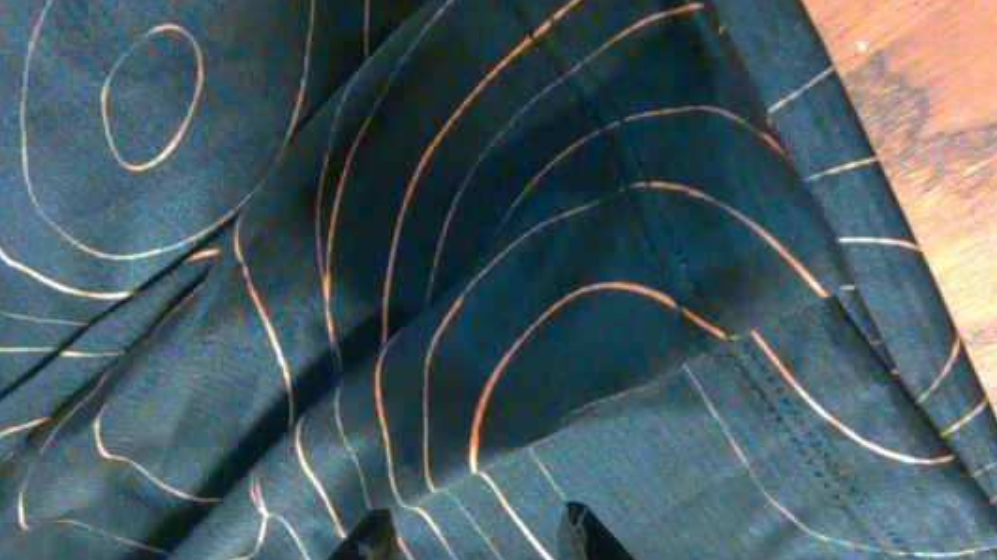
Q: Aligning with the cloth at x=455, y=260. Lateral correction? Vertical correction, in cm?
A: left: 0.3 and up: 3.8
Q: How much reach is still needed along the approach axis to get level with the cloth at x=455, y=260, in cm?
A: 3.1
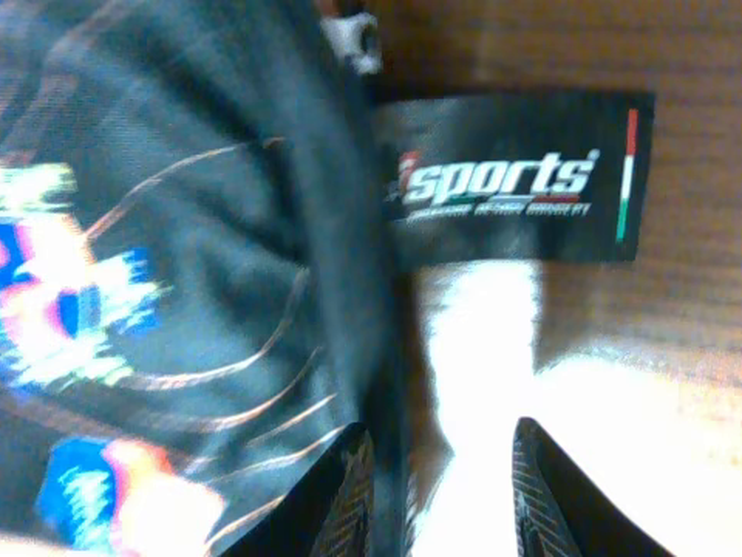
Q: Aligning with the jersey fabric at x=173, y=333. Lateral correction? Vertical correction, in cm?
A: left: 5.0 and up: 2.2
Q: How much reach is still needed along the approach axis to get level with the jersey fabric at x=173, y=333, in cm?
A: 0.9
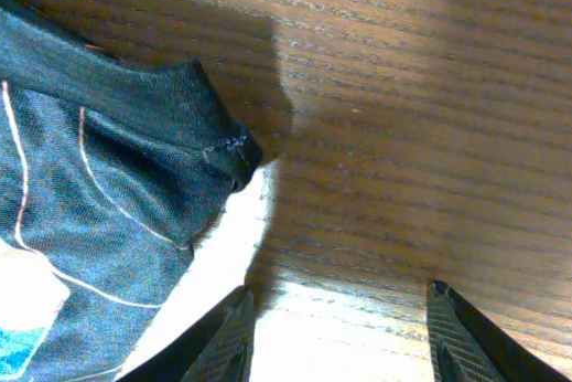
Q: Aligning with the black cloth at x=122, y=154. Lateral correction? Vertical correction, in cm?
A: left: 4.9 and up: 4.3
